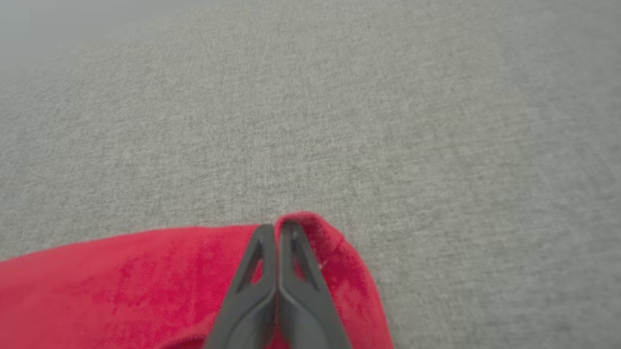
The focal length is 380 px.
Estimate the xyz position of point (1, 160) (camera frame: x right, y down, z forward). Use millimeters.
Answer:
(-161, -8, 179)

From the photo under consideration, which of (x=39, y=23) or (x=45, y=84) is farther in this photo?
(x=39, y=23)

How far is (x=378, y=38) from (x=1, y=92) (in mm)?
255

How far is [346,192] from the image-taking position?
0.398 ft

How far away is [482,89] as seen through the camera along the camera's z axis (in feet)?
0.454

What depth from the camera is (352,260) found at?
0.103 m

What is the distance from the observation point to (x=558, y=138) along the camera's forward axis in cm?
11.9

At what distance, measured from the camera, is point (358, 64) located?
164mm

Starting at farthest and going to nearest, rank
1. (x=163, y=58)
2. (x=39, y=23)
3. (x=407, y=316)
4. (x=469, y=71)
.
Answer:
(x=39, y=23)
(x=163, y=58)
(x=469, y=71)
(x=407, y=316)

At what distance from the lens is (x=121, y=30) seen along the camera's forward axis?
0.892 ft

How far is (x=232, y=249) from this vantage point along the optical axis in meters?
0.109

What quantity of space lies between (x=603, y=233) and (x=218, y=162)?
0.118 m

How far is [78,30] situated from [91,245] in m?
0.585

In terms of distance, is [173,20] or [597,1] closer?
[597,1]

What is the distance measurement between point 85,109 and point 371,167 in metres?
0.158

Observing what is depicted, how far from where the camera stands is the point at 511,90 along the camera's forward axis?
0.135 metres

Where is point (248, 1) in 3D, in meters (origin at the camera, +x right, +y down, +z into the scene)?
(-0.041, -0.110, 0.244)

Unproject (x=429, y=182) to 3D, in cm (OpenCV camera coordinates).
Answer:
(3.5, 0.2, 11.8)

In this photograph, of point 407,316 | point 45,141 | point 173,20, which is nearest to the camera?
point 407,316

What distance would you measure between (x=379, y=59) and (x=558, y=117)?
2.69 inches

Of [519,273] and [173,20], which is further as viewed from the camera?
[173,20]

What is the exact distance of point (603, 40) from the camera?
142 millimetres

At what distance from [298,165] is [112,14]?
1.856 feet
